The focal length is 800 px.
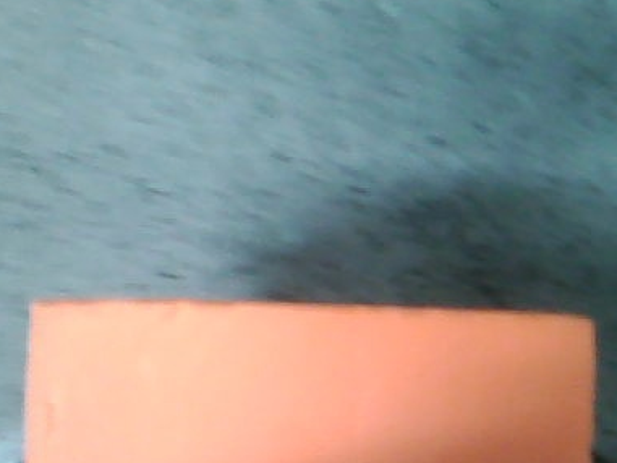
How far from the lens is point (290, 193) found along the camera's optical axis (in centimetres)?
17.8

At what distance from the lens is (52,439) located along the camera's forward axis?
80mm

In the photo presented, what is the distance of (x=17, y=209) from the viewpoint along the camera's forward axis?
0.179m

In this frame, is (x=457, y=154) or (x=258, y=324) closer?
(x=258, y=324)

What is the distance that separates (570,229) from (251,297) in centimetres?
7.2

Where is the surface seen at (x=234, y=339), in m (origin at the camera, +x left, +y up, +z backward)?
(0.008, -0.011, -0.082)

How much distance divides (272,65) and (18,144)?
0.197 ft

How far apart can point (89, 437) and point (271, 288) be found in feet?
0.321

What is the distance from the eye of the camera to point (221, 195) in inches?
7.01

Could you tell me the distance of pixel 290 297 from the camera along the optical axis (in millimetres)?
176

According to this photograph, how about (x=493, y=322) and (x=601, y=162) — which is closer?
(x=493, y=322)

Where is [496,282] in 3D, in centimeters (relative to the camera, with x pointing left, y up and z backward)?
(-4.1, -1.1, -17.5)

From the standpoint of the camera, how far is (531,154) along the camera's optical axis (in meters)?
0.177

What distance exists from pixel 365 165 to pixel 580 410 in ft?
0.334

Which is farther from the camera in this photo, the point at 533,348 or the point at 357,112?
the point at 357,112

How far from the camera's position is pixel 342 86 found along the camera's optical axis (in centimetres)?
18.0

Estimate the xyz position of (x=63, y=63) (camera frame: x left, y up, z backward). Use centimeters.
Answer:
(5.5, 3.8, -18.1)

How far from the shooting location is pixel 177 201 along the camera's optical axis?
17.8 cm

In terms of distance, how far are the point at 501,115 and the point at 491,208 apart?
0.82 inches

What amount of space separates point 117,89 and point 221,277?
49 mm

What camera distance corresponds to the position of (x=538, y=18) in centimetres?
18.0
